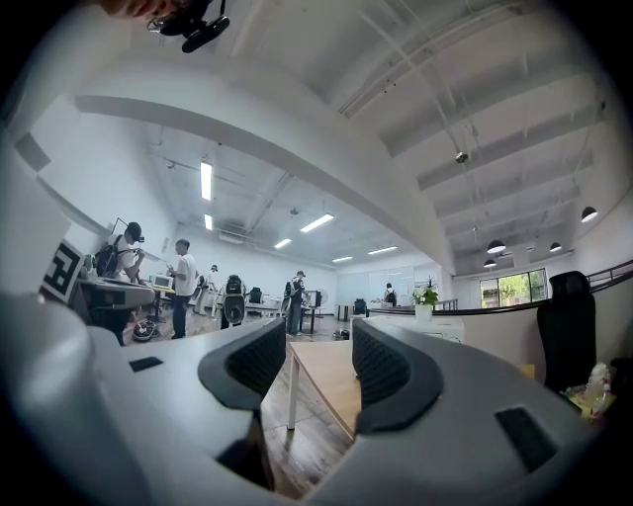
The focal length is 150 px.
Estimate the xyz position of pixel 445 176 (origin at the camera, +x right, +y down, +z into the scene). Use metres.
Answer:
(2.850, -1.631, 2.530)

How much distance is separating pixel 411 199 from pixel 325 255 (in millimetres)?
4277

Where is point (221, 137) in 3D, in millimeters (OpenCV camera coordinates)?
(-730, -844, 854)

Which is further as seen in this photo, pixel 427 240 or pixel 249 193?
pixel 249 193

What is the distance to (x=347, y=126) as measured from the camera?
1.613 meters

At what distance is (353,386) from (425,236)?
315.6 centimetres

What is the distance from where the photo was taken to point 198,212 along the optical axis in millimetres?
4182

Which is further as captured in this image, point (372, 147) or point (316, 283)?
point (316, 283)

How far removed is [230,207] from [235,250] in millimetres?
1988

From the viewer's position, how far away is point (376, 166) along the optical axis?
1.823 m

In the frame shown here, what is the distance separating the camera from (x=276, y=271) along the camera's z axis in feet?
19.933

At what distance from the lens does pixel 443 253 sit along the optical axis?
379.6 centimetres

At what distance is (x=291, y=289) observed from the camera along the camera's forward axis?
143.61 inches

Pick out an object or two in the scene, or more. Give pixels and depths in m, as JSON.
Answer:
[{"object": "table", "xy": [331, 379], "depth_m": 0.505}]

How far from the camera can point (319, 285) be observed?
6249 mm

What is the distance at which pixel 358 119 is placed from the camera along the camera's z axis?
182.1 cm

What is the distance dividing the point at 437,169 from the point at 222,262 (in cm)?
708.6

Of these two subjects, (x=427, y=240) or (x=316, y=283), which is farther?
(x=316, y=283)
